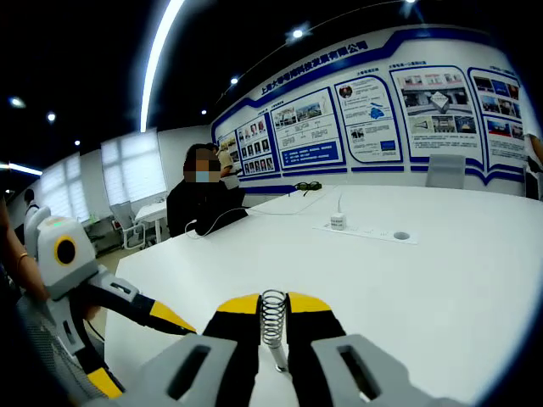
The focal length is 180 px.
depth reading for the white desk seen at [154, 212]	165.2 centimeters
